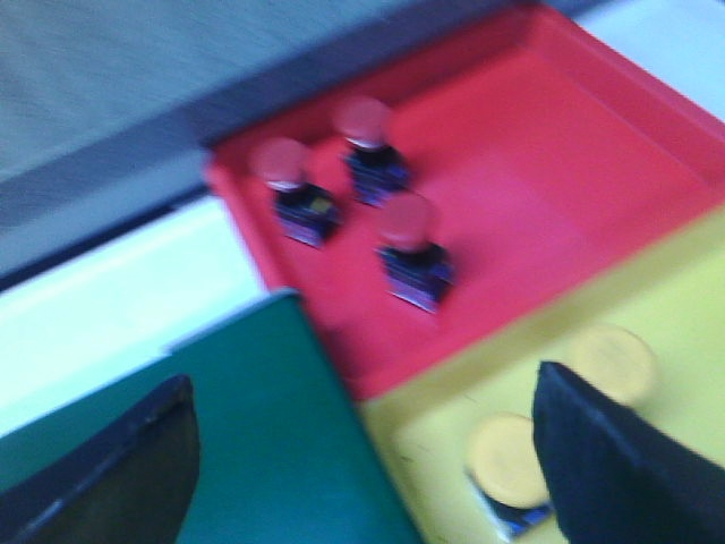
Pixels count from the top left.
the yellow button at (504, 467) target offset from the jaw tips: right: 2.3 in, down: 3.8 in, forward: 3.7 in
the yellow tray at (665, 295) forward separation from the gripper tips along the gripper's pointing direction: 9.0 in
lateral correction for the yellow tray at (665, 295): right: 7.4 in
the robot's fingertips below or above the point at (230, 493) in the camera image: above
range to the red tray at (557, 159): 16.9 in
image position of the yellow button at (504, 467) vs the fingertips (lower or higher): lower
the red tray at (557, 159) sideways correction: right: 5.8 in
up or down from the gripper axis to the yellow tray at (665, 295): down
